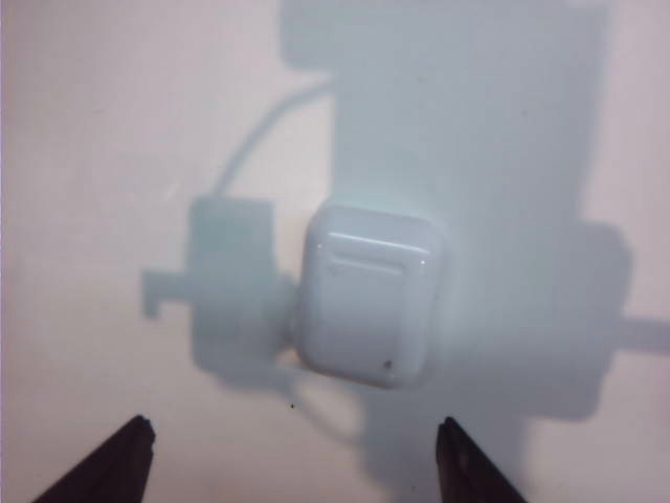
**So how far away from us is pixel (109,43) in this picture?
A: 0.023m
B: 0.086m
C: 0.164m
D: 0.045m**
C

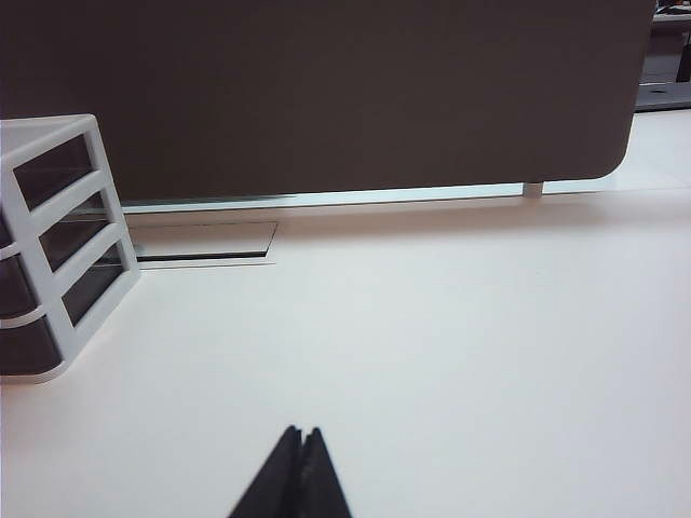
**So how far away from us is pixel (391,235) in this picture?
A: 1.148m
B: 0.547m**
B

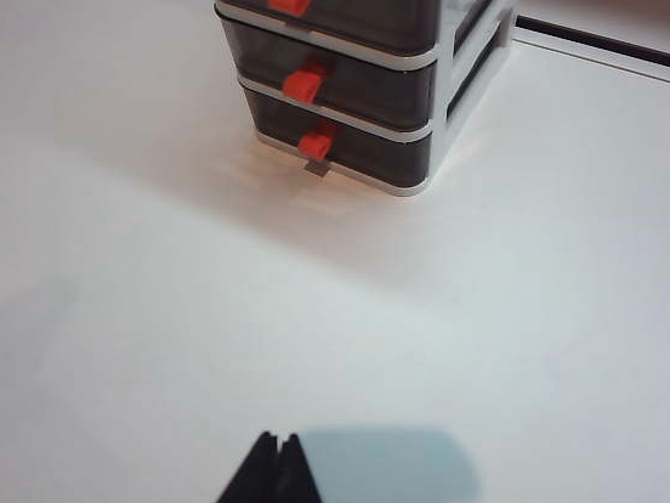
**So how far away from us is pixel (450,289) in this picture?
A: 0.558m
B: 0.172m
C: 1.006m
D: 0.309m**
D

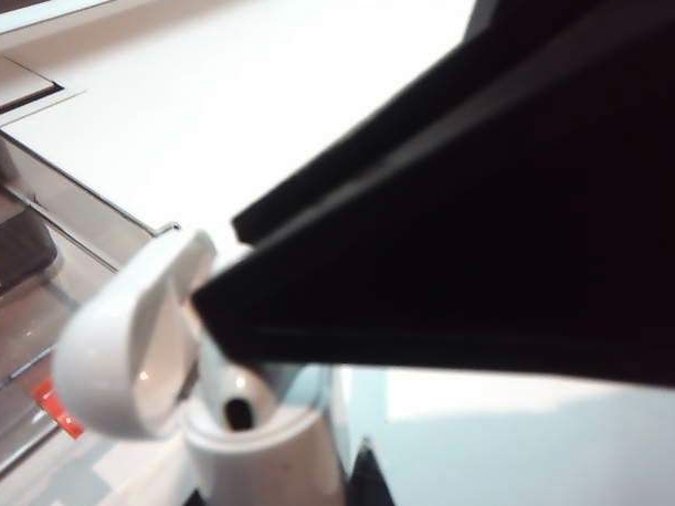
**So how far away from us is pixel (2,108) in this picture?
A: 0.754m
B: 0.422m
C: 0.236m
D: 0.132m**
B

